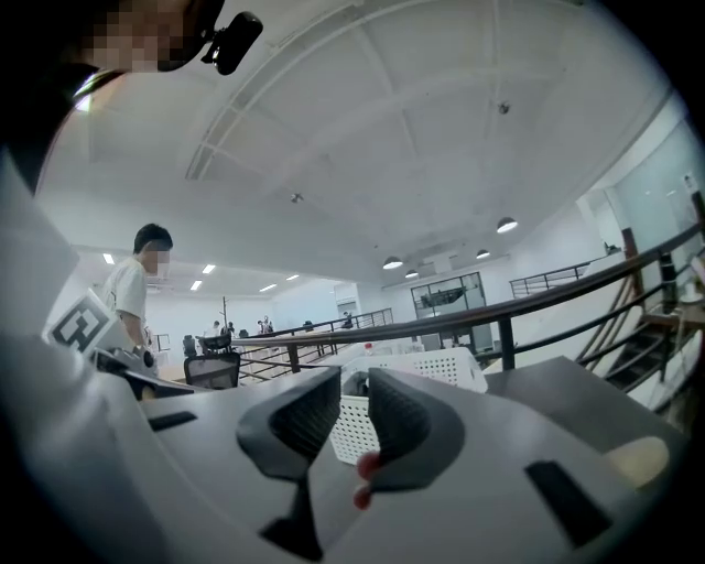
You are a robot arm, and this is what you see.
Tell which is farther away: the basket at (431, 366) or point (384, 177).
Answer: point (384, 177)
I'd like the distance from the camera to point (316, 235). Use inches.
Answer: 152.5 inches
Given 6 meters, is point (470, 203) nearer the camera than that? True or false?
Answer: true
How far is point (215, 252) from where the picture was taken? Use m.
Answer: 2.137 meters
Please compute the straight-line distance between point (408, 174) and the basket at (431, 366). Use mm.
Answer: 3629 millimeters
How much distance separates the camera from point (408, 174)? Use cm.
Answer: 292.8 centimeters
